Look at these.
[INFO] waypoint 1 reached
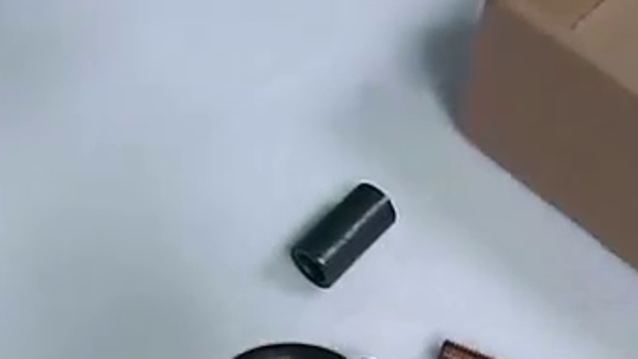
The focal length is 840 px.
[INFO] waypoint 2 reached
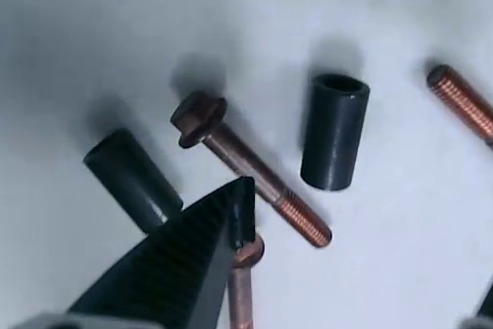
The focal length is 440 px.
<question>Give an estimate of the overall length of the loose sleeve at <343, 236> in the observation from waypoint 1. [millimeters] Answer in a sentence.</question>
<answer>I make the loose sleeve at <343, 236> in the observation from waypoint 1 about 37 millimetres.</answer>
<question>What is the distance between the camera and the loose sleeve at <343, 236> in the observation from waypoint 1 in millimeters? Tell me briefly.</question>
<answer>265 millimetres, roughly.</answer>
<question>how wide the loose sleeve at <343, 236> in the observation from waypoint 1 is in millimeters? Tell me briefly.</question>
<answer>Looks like 17 millimetres.</answer>
